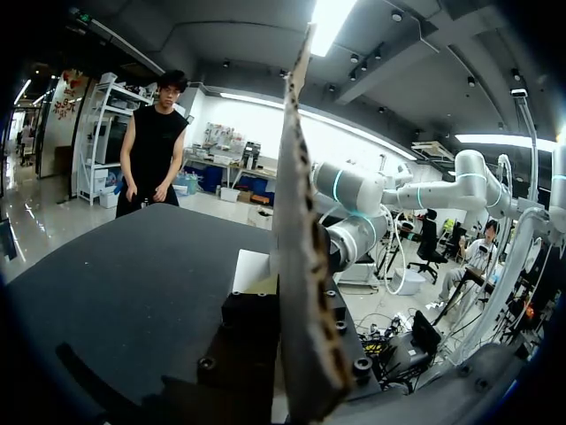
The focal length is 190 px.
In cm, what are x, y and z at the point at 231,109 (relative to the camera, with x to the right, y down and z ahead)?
(-142.4, -262.9, 436.0)

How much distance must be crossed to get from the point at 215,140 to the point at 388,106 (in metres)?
4.622

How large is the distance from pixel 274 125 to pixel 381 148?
3227mm

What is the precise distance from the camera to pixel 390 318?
51.97 inches

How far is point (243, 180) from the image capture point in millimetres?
4360

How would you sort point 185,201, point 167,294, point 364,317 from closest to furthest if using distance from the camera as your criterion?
point 167,294
point 364,317
point 185,201

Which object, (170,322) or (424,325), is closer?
(170,322)

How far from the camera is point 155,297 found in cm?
23.4

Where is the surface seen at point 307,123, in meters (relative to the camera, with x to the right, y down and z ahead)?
(0.608, -2.249, 4.614)

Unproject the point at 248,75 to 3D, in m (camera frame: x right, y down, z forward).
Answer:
(-0.915, -3.310, 3.772)

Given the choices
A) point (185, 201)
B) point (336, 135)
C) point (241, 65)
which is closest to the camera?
point (185, 201)

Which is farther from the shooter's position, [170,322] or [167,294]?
[167,294]

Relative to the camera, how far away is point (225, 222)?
2.193 ft

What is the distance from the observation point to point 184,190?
3.269 m

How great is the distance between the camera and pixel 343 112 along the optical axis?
163.76 inches

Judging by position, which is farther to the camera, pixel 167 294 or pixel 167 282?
pixel 167 282

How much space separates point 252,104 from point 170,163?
407.8cm

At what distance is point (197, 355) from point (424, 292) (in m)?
2.830

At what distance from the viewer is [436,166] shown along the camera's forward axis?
4561 millimetres

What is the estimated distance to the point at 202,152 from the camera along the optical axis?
4053 mm

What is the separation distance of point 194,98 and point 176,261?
4856 mm

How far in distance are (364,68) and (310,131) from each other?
2.456 meters

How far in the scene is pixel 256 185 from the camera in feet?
14.458
